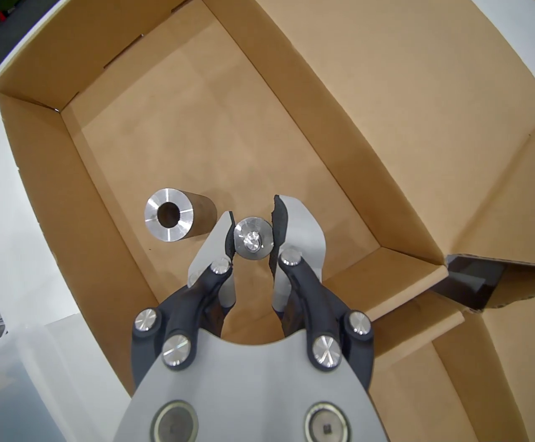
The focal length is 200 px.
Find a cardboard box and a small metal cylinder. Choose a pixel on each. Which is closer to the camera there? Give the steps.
Cardboard box: at (374, 112), depth ~ 10.7 cm
Small metal cylinder: at (175, 215), depth ~ 15.1 cm
Depths: 10.7 < 15.1
Closer: cardboard box
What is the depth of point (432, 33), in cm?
14.7
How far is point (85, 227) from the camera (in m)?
0.175
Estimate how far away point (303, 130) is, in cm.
16.6
